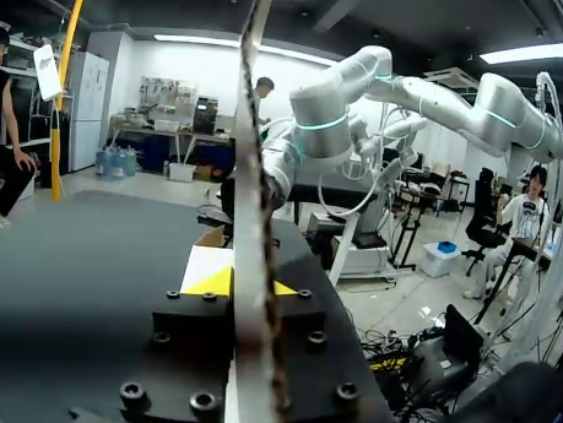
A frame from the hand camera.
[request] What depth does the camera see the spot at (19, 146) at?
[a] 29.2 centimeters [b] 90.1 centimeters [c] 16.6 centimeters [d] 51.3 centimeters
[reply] b
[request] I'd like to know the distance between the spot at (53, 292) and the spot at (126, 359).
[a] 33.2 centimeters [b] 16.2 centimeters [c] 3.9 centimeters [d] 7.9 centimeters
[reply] b
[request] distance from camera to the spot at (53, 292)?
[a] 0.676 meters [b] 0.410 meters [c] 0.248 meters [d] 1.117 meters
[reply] c
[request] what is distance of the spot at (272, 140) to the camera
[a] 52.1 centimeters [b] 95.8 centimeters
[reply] a
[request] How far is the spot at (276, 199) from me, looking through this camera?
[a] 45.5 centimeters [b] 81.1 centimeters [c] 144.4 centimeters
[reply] a
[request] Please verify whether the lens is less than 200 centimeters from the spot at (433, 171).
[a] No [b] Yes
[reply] a
